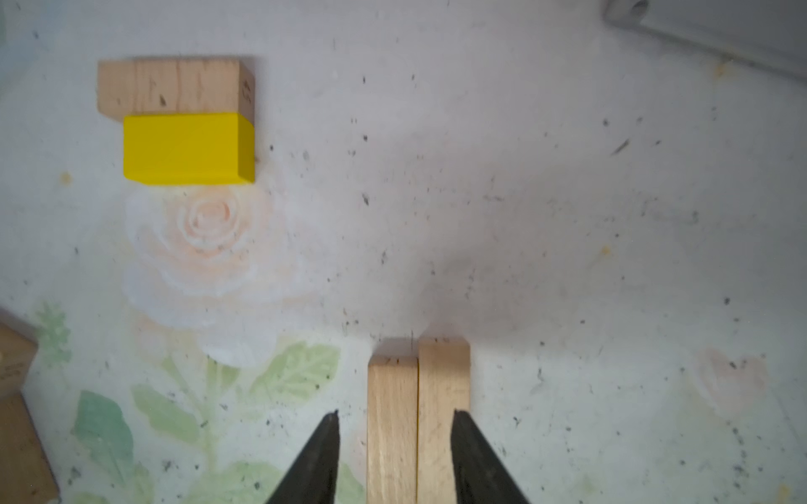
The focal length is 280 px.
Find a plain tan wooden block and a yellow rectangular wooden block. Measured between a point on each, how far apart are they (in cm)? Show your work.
Plain tan wooden block: pixel (391, 371), depth ~ 13.8 cm
Yellow rectangular wooden block: pixel (180, 149), depth ~ 14.2 cm
Gap in the image plane ~ 14.8 cm
Depth gap = 14.2 - 13.8 = 0.4 cm
Straight-line distance = sqrt(gap in the image plane**2 + depth gap**2) = sqrt(14.8**2 + 0.4**2) = 14.8 cm
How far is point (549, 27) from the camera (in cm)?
14.6
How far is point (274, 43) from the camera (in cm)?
15.4
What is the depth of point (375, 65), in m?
0.151
